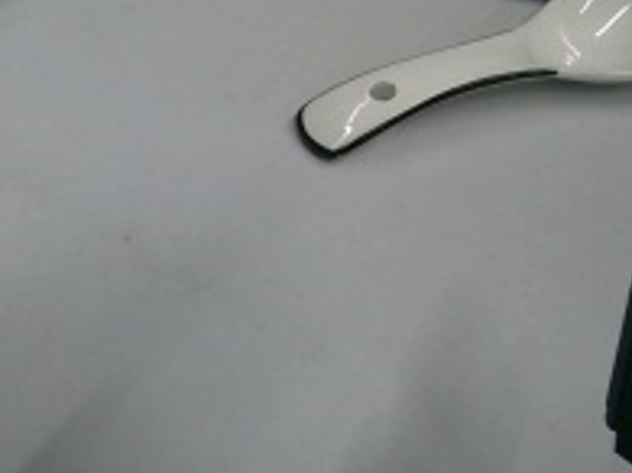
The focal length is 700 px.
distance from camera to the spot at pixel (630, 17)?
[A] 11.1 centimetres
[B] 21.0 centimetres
[B]
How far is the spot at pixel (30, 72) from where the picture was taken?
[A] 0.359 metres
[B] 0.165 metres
[B]
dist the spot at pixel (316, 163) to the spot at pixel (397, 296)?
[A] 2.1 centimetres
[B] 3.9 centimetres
[B]
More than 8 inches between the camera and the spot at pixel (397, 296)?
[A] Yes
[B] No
[B]
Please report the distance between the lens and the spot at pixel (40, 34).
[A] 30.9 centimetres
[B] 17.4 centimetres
[B]
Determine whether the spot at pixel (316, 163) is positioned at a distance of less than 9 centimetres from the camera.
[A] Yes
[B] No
[B]
